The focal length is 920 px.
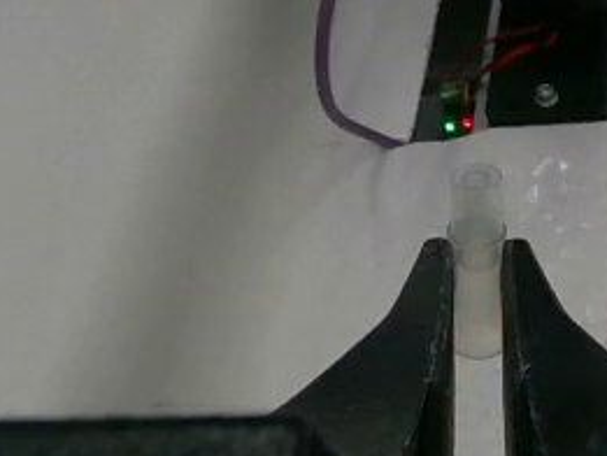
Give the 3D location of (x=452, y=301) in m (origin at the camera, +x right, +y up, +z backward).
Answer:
(0.020, -0.010, -0.121)

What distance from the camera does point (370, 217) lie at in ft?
1.632

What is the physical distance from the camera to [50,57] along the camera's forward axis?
2.254 ft

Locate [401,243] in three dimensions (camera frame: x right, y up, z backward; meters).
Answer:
(0.051, -0.008, -0.479)

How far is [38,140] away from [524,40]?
0.323m

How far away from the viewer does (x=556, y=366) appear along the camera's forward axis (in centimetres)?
9.1

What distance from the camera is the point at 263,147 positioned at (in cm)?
55.8

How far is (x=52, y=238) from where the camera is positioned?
1.897ft

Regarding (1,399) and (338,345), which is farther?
(1,399)

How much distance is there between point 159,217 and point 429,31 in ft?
0.644

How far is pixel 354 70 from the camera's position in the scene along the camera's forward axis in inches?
22.37

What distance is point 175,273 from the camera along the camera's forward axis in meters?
0.526

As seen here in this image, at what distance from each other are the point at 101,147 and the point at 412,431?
0.555 m

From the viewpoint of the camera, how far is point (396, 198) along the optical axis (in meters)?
0.497

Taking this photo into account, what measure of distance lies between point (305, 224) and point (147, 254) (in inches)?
3.68

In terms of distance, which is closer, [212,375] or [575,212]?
[575,212]

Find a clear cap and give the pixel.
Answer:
(475,245)

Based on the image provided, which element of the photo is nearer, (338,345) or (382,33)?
(338,345)
